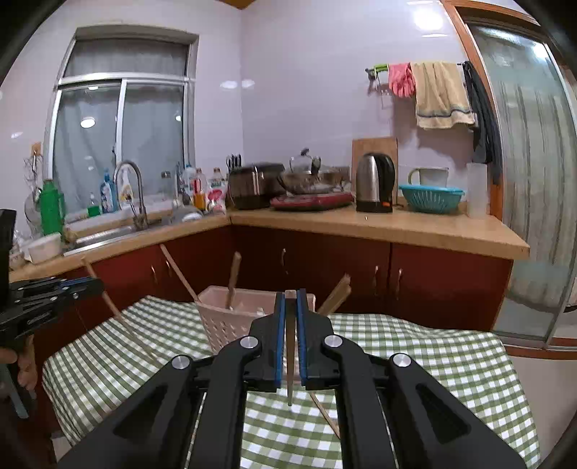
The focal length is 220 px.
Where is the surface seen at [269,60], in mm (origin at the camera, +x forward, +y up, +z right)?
(1264, 1407, -160)

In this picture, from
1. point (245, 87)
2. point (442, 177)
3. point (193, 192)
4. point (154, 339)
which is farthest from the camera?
point (245, 87)

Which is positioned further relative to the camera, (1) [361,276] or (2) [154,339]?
(1) [361,276]

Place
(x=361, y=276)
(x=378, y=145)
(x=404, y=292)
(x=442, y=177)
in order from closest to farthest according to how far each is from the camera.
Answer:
(x=404, y=292) < (x=361, y=276) < (x=442, y=177) < (x=378, y=145)

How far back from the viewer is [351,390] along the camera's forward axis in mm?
55

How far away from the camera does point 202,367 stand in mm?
70

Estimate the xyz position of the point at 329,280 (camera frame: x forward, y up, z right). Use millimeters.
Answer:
(733, -123, 132)

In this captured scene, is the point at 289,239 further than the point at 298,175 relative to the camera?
No

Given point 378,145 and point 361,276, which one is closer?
point 361,276

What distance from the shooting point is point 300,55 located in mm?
1102

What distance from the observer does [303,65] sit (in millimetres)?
1119

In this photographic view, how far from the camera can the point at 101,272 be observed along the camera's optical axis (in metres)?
0.572

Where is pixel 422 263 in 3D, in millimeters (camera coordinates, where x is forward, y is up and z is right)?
(517, -54, 356)

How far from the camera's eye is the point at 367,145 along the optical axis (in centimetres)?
102.5

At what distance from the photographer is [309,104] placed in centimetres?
119.1

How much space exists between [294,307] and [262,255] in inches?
32.26

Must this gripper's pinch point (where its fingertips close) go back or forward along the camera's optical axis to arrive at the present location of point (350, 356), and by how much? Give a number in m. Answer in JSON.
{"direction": "back", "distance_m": 0.059}

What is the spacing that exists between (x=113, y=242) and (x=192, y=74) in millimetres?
1445

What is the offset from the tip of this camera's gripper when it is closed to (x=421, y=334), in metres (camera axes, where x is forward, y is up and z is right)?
(0.268, -0.163, 0.288)

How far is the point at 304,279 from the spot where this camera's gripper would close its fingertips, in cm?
68.3

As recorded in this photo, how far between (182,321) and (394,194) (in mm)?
1002

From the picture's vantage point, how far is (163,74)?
1077mm

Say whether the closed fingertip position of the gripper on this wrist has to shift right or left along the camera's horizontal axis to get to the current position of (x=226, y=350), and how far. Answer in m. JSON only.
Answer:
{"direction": "left", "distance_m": 0.025}

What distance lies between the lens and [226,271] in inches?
40.36

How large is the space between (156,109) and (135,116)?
0.595 feet

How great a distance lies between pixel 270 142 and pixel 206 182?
548mm

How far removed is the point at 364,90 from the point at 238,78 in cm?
114.8
